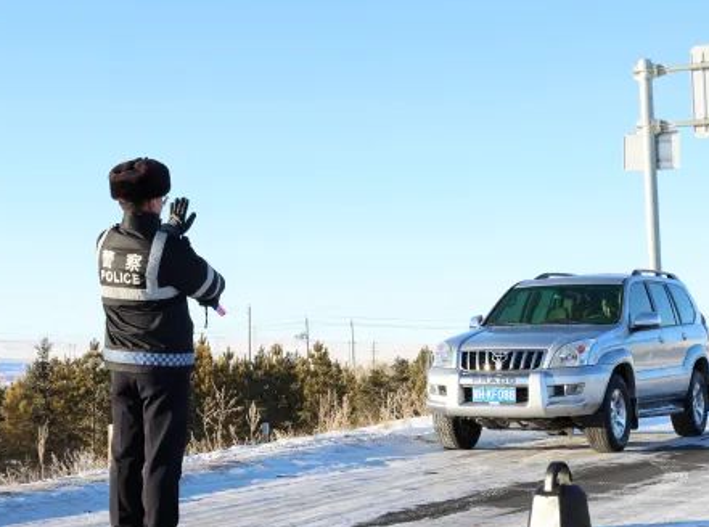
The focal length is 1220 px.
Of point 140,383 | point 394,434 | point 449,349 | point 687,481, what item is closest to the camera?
point 140,383

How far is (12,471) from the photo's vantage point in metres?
14.8

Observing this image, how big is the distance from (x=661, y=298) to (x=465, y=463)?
160 inches

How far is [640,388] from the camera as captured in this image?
14.0 meters

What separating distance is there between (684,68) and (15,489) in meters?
18.5

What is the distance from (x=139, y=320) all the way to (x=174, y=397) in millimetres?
449

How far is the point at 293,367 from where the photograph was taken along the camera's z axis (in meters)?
65.4

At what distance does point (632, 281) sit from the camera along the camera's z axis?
14.6 m

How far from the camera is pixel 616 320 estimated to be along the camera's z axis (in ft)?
45.6

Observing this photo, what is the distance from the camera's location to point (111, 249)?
256 inches

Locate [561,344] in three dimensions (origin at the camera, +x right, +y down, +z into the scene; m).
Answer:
(2.09, 0.83, 12.90)

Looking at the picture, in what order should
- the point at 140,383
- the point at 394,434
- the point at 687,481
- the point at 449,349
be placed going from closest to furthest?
the point at 140,383, the point at 687,481, the point at 449,349, the point at 394,434

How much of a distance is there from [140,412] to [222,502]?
3734mm

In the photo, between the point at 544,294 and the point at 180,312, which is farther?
the point at 544,294

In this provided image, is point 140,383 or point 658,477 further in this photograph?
point 658,477

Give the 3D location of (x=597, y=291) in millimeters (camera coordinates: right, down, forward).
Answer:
(2720, 317, 14365)

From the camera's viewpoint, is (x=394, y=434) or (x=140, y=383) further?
(x=394, y=434)

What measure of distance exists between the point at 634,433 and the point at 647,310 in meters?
2.80

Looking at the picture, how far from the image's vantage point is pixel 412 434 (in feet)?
53.9

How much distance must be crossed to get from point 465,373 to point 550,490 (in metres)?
10.1

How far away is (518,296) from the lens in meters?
14.6

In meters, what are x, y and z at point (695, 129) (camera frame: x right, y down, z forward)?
(6.73, -2.69, 25.42)

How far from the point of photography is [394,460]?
13.5 m
